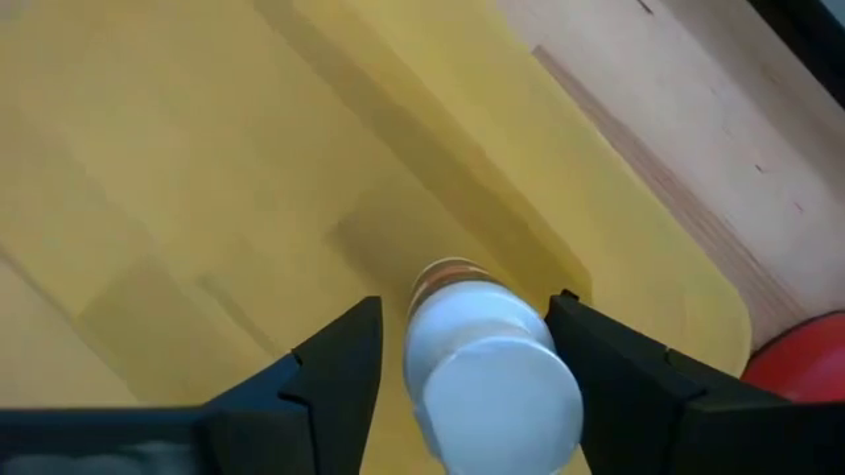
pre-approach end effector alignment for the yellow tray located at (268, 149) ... 7.3 cm left / 3.0 cm up
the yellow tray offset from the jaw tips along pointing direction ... 7.0 cm
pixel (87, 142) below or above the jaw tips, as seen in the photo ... above
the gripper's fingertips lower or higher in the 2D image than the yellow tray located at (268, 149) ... lower
